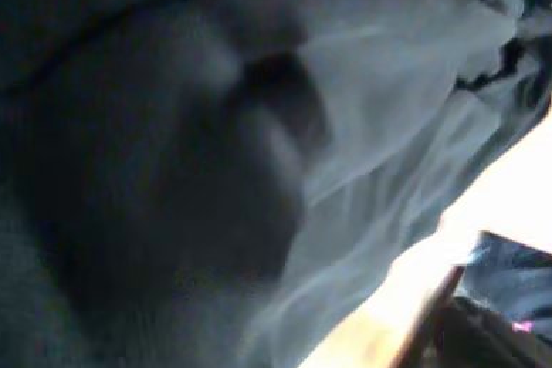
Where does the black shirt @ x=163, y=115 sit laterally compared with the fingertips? 14 millimeters to the left.
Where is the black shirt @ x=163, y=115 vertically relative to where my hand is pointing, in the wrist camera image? 48 millimeters up.
